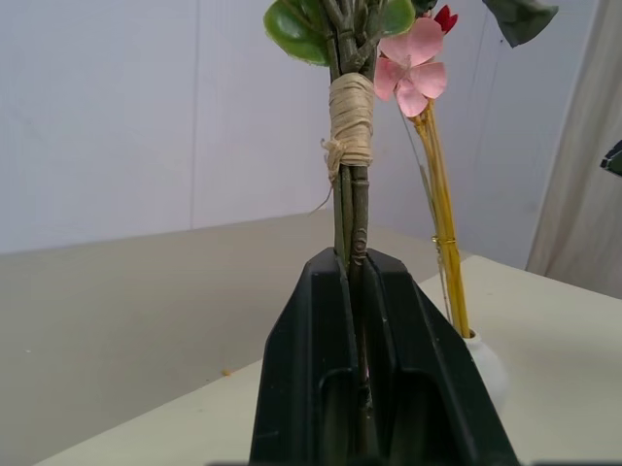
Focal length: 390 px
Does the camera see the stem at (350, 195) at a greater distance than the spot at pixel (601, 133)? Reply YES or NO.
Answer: NO
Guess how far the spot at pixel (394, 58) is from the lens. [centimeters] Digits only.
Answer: 17.1
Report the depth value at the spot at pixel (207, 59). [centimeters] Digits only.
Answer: 64.3
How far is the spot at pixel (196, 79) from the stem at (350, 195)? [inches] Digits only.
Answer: 25.0
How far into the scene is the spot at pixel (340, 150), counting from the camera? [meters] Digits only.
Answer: 0.090
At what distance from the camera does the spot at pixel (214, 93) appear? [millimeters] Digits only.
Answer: 670
